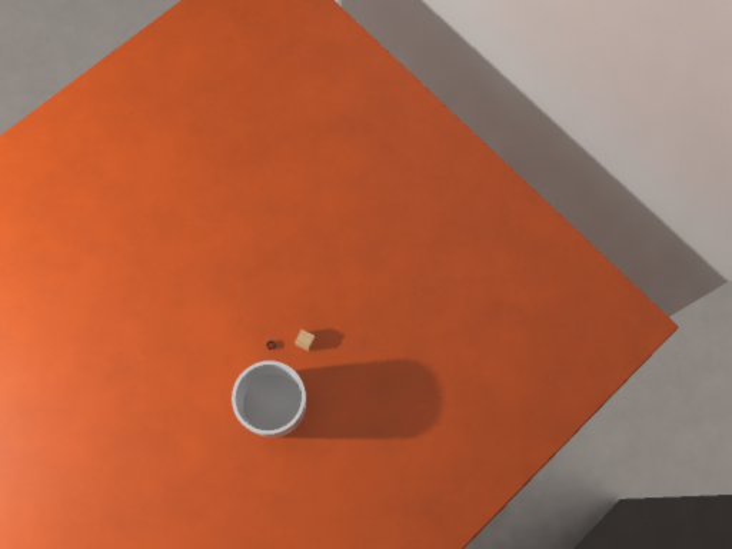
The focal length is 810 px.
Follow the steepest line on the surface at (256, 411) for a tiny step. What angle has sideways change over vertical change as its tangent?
Approx. 90°
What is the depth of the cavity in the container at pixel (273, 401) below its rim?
Approx. 5.5 centimeters
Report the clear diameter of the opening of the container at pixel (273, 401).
Approx. 6.8 centimeters
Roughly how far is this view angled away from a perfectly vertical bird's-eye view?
Approx. 16°
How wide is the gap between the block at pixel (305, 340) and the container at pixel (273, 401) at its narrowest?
Approx. 3.4 centimeters
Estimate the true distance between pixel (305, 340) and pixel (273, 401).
Approx. 7.4 centimeters
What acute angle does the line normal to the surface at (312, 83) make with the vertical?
Approx. 0°
